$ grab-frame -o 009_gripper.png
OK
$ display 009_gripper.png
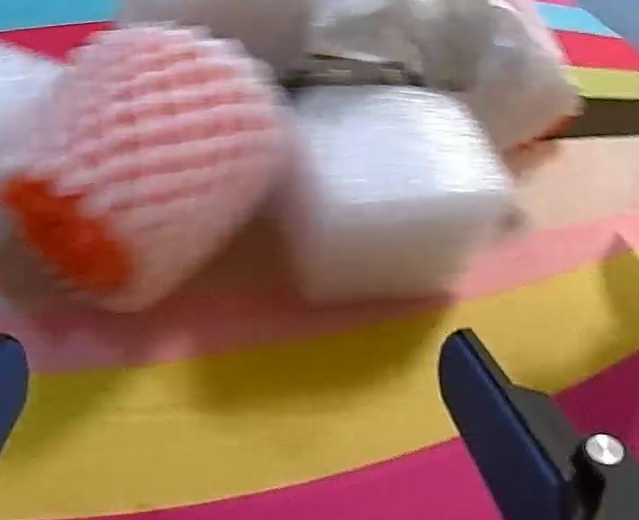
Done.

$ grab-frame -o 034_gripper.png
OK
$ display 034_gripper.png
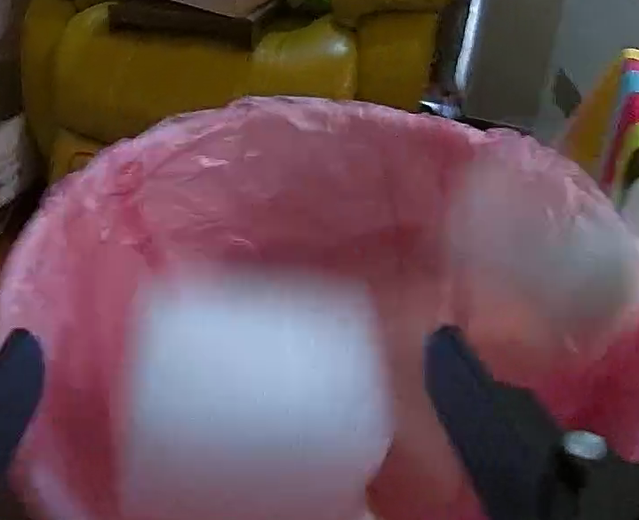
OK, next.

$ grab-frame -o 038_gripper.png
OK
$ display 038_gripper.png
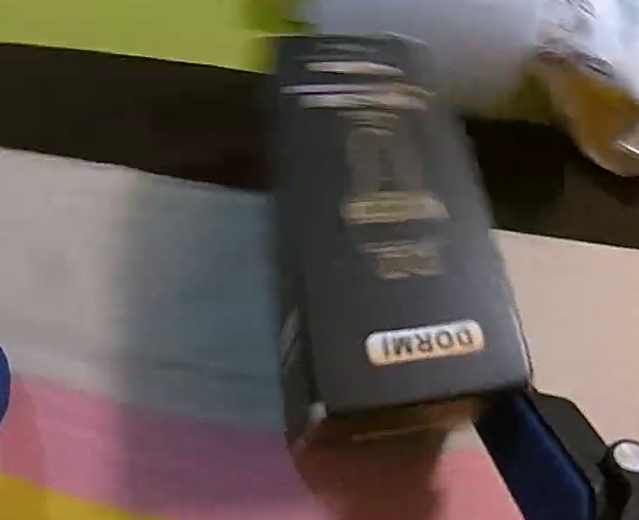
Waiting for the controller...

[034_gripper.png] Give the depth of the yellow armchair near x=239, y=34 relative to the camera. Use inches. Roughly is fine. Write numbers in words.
Thirty-six inches.
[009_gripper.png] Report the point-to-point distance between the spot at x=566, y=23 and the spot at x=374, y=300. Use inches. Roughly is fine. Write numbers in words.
Fifteen inches.
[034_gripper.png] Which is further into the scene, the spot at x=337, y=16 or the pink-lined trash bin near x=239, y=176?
The spot at x=337, y=16.
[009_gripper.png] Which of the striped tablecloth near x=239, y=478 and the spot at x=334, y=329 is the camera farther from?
The spot at x=334, y=329.
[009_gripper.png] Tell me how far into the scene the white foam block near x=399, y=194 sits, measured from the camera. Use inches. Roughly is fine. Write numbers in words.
Six inches.
